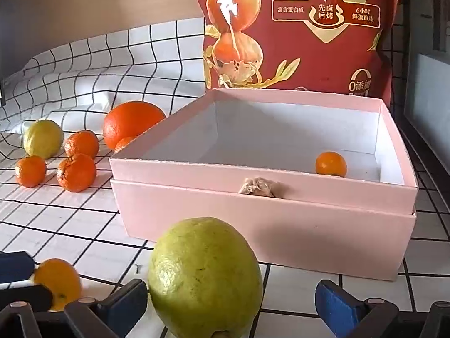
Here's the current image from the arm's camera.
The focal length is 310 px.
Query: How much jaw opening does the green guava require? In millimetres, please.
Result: approx. 50 millimeters
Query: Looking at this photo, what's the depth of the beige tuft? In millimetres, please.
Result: approx. 172 millimeters
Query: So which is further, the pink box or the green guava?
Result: the pink box
